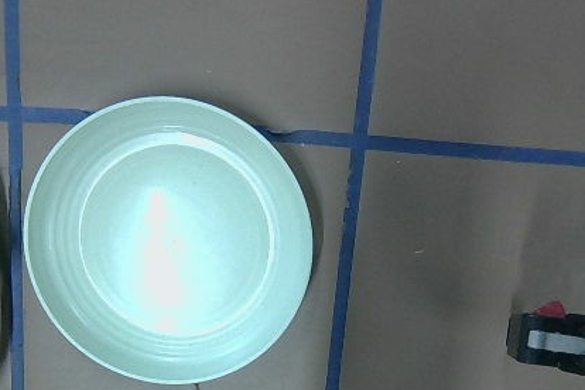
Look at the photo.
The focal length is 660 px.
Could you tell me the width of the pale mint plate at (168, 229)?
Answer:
I'd say 19.5 cm.
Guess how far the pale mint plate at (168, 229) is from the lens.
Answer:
It's about 46.4 cm away.
